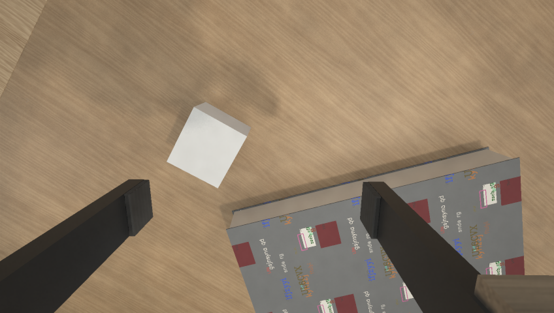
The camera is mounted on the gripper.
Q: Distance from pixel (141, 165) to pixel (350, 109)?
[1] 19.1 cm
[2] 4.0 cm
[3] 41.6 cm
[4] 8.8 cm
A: 1
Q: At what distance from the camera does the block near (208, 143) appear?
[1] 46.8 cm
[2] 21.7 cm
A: 2
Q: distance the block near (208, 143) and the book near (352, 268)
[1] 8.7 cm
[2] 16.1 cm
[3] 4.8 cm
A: 2
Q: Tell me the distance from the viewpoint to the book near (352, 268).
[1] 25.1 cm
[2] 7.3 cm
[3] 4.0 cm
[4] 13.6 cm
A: 1
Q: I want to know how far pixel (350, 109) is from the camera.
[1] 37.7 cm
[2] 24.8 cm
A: 2
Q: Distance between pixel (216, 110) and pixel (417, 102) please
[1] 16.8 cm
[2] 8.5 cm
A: 1
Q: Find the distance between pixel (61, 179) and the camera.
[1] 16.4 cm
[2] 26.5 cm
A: 2
